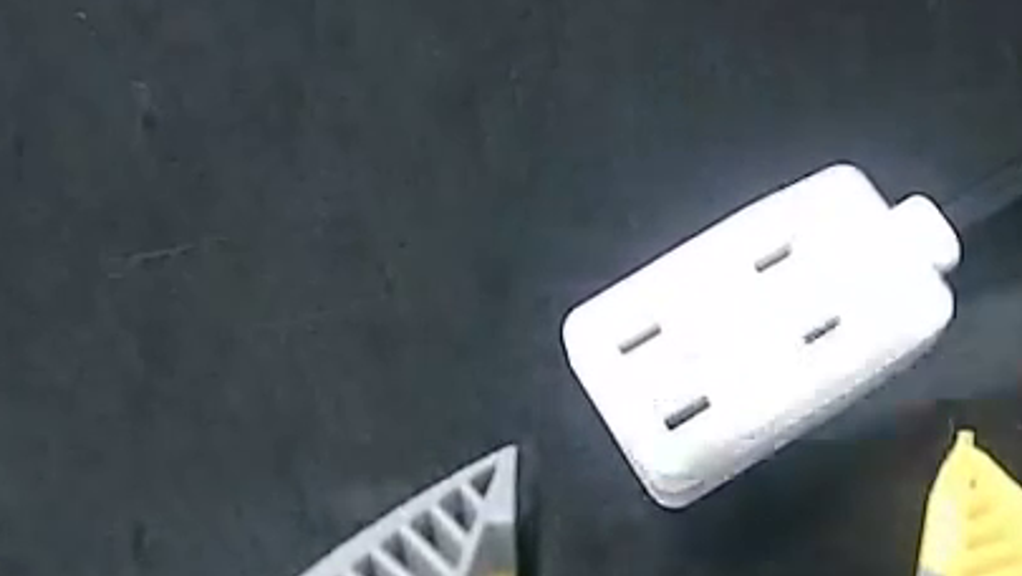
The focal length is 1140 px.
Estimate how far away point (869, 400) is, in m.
0.170
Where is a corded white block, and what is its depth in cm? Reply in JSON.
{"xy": [750, 332], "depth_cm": 15.6}
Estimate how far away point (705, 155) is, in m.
0.183
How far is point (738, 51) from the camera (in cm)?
18.7
